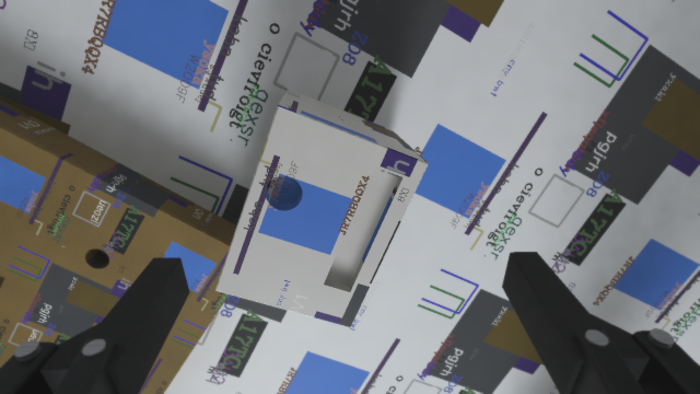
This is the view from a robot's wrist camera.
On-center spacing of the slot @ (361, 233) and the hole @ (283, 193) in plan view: 38 millimeters
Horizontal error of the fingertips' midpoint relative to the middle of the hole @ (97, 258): 136 millimeters
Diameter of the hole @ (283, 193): 15 millimeters
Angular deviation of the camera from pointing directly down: 21 deg
